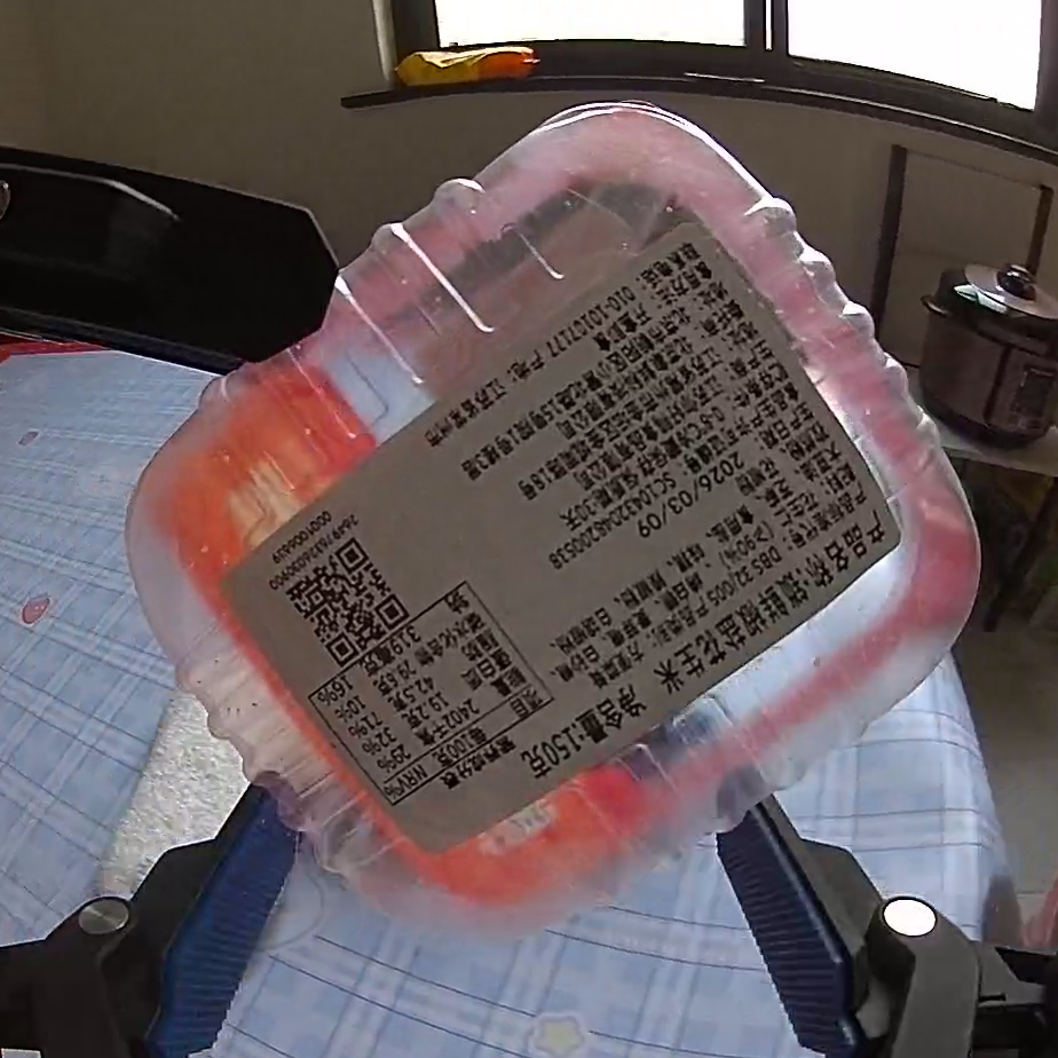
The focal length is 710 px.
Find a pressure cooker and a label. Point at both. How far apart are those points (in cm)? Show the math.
Pressure cooker: at (1003, 342), depth ≈ 82.5 cm
Label: at (640, 492), depth ≈ 7.7 cm
Gap in the image plane ≈ 83.6 cm
Depth gap = 82.5 - 7.7 = 74.8 cm
Total distance = √(gap in the image plane² + depth gap²) = √(83.6² + 74.8²) = 112.2 cm
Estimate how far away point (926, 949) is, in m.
0.062
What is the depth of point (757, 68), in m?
1.014
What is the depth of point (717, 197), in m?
0.076
